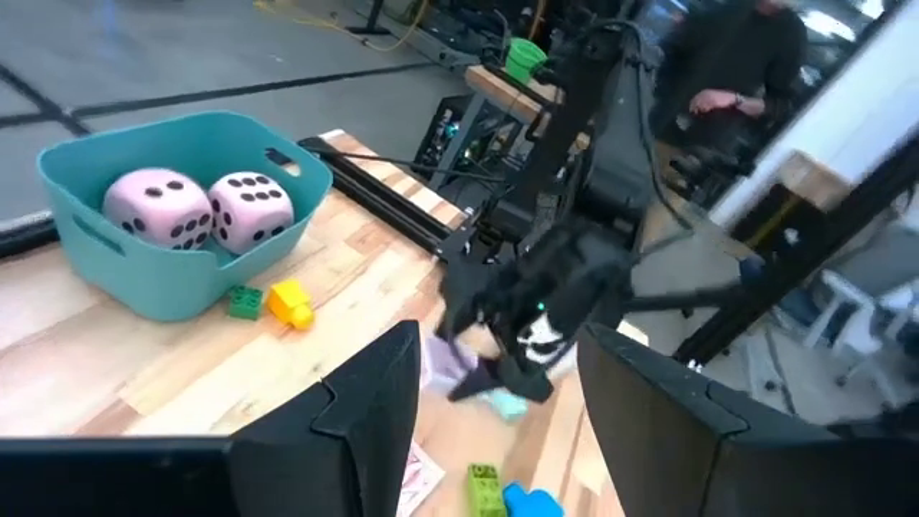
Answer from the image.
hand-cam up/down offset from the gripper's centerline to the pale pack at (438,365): Down by 20.2 centimetres.
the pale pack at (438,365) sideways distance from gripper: Left by 3.5 centimetres.
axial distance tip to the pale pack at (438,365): 31.0 centimetres.
